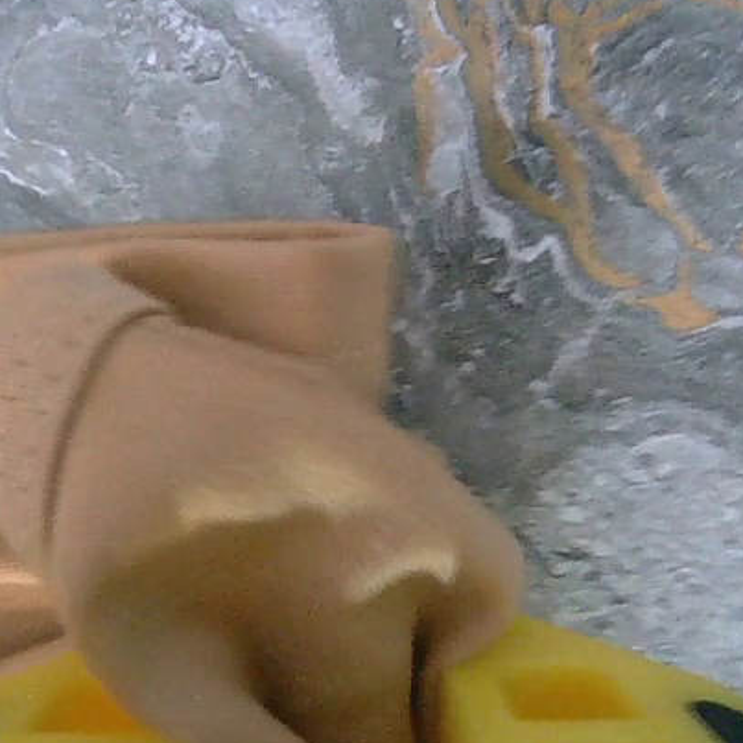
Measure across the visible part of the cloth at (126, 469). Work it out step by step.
Actual span ≈ 5.3 cm
Edge pixels: (126, 227), (126, 703)
Apparent span = 703 - 227 = 476 px
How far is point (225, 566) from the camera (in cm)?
6.5
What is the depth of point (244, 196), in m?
0.087
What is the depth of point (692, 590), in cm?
8.8
